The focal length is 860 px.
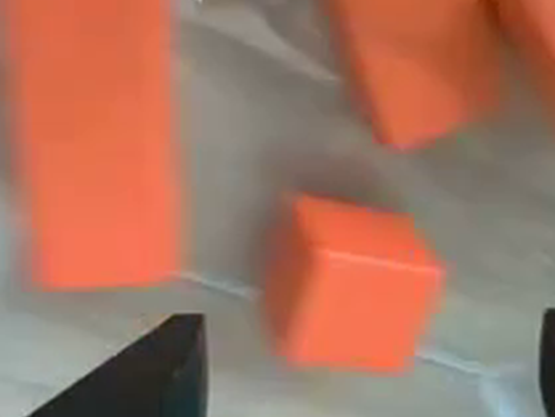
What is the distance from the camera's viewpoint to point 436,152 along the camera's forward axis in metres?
0.216

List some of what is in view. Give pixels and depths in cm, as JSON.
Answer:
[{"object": "small cube", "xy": [349, 274], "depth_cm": 18.4}]

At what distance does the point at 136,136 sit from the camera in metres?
0.159

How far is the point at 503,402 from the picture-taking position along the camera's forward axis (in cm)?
26.0

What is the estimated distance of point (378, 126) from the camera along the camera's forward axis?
0.182m

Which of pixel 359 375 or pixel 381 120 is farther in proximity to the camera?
pixel 359 375

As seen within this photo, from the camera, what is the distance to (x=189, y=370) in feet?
0.303

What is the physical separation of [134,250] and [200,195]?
41 mm

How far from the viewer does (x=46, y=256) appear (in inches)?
6.51

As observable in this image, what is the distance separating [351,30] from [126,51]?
0.047m

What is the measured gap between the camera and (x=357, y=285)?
0.609 ft

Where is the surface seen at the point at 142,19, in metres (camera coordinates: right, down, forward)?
(-0.023, -0.033, 0.150)

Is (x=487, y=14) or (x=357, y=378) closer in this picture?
(x=487, y=14)

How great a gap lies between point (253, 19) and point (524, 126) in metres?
0.075

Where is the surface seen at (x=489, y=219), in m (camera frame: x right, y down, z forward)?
(0.057, 0.003, 0.229)

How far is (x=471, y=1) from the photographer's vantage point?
6.81 inches

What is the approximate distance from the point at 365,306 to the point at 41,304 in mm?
79
